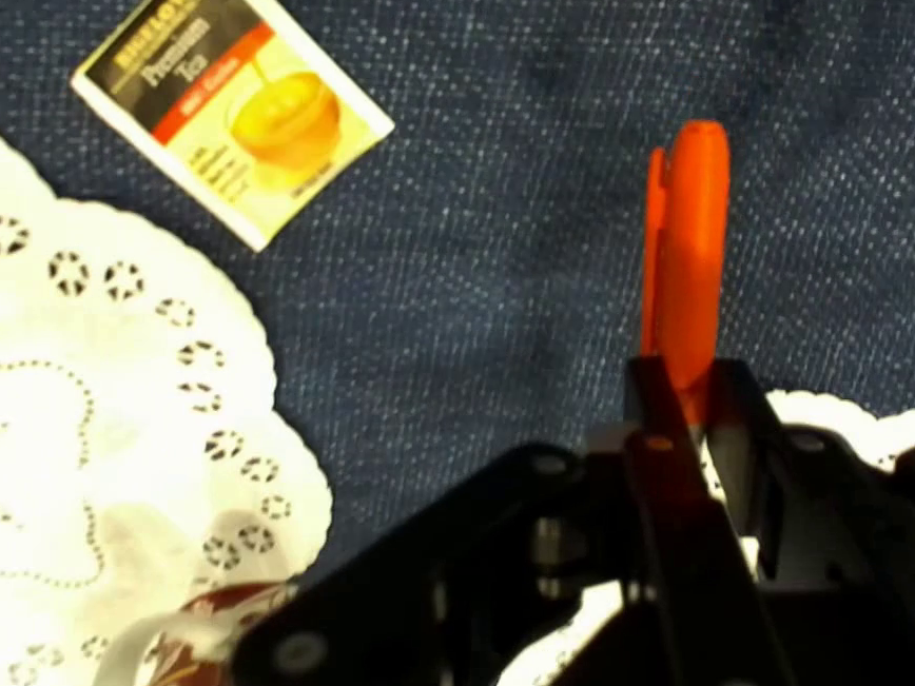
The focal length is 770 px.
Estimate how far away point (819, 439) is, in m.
0.129
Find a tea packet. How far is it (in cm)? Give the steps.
Pixel: (233, 101)
Endpoints: (160, 170), (301, 29)
Apparent span = √((301 - 160)² + (170 - 29)²) = 199 px
True span ≈ 5.6 cm
Depth = focal length × true span / apparent span = 770 × 5.6 / 199 = 21.7 cm
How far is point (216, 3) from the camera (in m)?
0.195
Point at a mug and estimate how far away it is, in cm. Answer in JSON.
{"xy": [212, 644], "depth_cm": 25.6}
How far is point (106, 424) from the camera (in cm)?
24.6
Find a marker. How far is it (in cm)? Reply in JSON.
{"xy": [697, 243], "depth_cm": 15.9}
